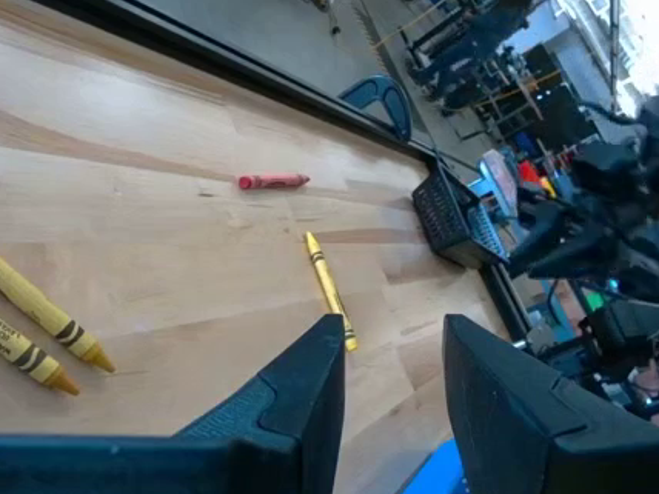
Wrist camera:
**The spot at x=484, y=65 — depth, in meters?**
About 4.667 meters from the camera.

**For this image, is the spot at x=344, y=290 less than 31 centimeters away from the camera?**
No.

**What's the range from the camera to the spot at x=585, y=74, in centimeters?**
About 421.3 centimeters.

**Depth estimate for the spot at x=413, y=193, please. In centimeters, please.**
Close to 64.5 centimeters.

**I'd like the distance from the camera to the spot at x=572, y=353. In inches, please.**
About 28.1 inches from the camera.

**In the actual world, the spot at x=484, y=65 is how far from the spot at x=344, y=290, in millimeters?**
Estimated: 4848 millimeters.

